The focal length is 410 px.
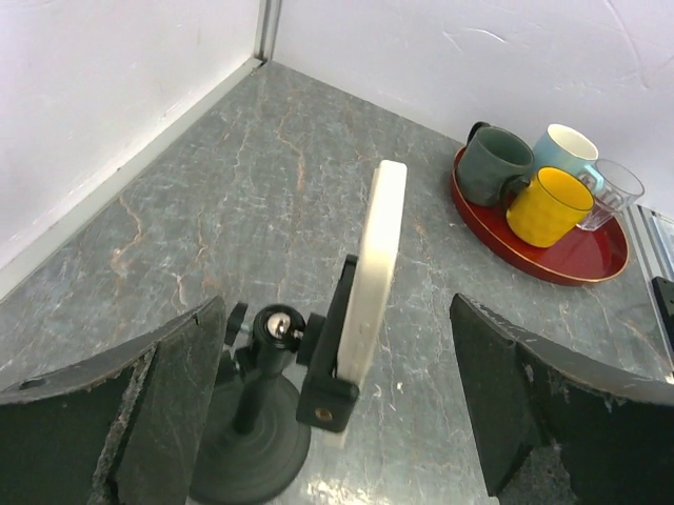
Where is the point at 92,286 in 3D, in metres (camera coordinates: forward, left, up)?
(0.374, 0.229, -0.030)

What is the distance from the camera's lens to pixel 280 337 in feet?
0.671

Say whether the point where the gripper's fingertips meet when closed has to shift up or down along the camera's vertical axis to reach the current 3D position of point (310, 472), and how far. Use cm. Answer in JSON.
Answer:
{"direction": "down", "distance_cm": 15.8}

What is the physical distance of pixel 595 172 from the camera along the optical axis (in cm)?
58.3

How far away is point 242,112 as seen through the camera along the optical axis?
609mm

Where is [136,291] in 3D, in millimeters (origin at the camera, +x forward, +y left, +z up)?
(383, 193, -36)

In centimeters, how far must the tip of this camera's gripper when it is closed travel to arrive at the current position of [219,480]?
22.4

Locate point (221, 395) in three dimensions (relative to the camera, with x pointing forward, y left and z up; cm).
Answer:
(33.2, 9.8, -11.4)

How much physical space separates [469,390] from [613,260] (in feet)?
2.040

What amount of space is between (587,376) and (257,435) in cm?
29.2

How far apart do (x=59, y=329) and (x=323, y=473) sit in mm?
250

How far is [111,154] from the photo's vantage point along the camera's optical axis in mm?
465

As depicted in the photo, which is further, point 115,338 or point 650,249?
point 650,249

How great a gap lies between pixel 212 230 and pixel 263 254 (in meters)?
0.062

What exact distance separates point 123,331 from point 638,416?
382mm

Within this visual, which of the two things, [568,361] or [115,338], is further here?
[115,338]

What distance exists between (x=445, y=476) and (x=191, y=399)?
31.8cm

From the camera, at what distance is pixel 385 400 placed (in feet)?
1.273

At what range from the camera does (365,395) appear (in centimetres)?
38.5

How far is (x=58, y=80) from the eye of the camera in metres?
0.355

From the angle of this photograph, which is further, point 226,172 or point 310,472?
point 226,172

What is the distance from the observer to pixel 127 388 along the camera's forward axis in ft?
0.267

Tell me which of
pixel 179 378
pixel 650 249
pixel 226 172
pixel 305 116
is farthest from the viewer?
pixel 650 249

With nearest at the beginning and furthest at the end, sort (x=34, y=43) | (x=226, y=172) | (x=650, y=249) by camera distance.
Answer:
1. (x=34, y=43)
2. (x=226, y=172)
3. (x=650, y=249)

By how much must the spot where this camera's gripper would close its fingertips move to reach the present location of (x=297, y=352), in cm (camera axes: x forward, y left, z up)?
(5.4, 2.1, -3.0)

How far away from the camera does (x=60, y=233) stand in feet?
1.311

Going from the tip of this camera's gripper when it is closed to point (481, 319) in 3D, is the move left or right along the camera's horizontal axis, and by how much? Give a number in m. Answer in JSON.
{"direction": "right", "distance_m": 0.041}
